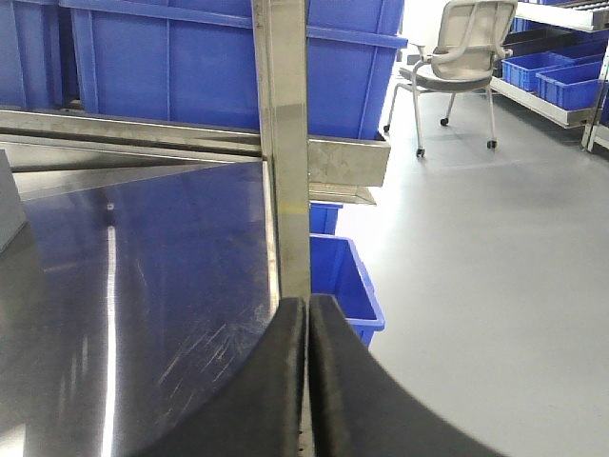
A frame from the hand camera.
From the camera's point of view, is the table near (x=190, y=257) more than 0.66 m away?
No.
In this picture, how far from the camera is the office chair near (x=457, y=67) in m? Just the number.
2.73
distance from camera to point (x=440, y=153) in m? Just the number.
2.83
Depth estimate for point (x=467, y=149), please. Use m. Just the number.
2.87
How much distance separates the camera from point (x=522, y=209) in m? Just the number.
2.20
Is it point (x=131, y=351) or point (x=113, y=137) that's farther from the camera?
point (x=113, y=137)
